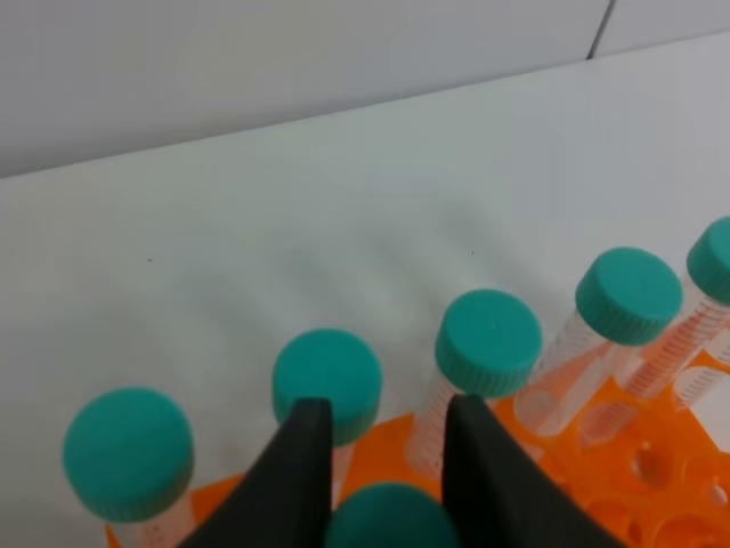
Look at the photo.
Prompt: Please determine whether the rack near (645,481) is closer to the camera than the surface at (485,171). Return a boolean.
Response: true

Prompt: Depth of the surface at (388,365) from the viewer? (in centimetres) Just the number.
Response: 28.8

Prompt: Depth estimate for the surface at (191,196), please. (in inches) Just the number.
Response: 13.0

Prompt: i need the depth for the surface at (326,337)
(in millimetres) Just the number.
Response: 163

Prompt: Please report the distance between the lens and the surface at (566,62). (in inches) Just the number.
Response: 17.8

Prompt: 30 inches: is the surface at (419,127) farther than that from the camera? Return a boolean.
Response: false

